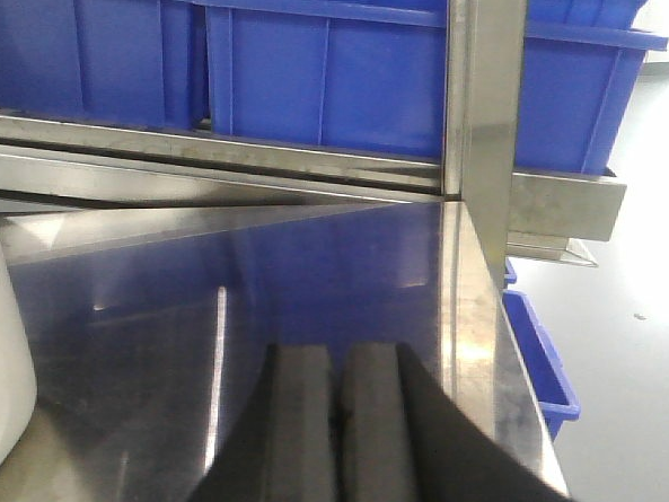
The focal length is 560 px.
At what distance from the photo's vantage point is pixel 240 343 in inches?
14.03

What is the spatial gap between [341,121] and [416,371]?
20.22 inches

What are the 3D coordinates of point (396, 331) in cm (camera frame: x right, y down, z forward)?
(4.0, 5.2, 36.5)

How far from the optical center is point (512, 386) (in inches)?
12.32

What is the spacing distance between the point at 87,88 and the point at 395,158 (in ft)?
1.229

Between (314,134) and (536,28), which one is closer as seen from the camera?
(536,28)

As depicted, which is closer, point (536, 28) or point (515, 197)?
point (536, 28)

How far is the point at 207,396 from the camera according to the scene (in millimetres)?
309

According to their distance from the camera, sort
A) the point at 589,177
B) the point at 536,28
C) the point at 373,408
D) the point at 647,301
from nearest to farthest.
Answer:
the point at 373,408 → the point at 536,28 → the point at 589,177 → the point at 647,301

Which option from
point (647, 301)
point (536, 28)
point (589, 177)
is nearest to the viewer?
point (536, 28)

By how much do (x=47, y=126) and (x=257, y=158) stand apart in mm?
222

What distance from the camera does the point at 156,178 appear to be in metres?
0.562

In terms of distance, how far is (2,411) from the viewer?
0.860 feet

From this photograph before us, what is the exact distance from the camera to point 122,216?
0.537m

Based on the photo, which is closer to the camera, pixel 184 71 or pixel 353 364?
pixel 353 364

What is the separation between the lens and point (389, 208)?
52.7cm

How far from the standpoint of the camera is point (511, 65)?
472mm

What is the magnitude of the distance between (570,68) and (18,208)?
0.575 m

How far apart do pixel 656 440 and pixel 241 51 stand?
45.02 inches

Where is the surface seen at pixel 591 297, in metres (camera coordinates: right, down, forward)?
(0.748, 0.134, 1.632)

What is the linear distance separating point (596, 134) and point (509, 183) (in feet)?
0.397

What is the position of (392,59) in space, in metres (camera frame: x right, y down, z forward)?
(0.058, -0.194, 0.555)

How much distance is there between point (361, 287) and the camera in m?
0.427
